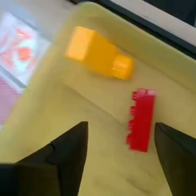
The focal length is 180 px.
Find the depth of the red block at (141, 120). approximately 17.7cm
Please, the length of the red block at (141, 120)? approximately 6.2cm
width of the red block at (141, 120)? approximately 2.1cm
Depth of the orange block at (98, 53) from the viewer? approximately 17.2cm
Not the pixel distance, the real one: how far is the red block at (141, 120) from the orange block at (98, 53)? approximately 7.8cm
